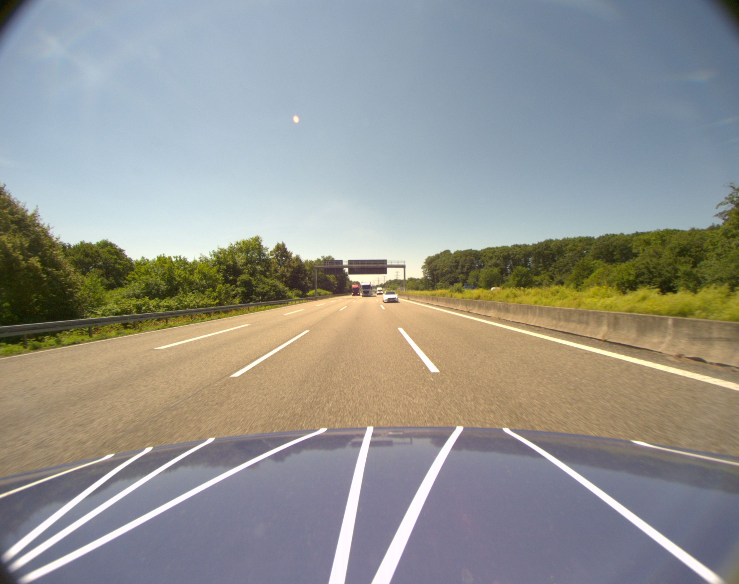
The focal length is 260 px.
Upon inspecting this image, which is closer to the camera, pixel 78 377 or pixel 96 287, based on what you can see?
pixel 78 377

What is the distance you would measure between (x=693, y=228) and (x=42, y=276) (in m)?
83.8

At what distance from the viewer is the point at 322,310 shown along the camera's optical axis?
2441 centimetres

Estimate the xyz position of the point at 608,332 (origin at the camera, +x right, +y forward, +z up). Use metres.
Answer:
(6.21, 6.83, -1.05)

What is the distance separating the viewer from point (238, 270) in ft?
113

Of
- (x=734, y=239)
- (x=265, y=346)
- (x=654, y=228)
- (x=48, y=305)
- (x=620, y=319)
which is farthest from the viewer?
(x=654, y=228)

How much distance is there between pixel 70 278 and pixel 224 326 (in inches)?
300

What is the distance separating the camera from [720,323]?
4.90 metres

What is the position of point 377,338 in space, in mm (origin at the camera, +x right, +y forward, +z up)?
(253, 9078, -1601)

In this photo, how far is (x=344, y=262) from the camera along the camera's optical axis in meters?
63.2

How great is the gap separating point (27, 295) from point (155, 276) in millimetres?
8900

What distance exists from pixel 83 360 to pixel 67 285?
9.28m

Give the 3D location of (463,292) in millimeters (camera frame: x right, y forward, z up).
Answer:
(8137, 23002, -32)

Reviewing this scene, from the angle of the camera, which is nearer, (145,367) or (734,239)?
(145,367)

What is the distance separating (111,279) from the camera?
77.9 metres

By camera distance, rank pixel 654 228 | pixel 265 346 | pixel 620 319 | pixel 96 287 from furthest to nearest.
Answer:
1. pixel 654 228
2. pixel 96 287
3. pixel 265 346
4. pixel 620 319

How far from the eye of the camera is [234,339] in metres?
9.89

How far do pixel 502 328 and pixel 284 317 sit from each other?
13.5 m

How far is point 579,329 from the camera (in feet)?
25.7

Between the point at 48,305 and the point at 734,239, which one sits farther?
the point at 734,239

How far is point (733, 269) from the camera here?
29.2 metres

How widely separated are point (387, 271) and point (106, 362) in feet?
190

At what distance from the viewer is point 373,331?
10798mm
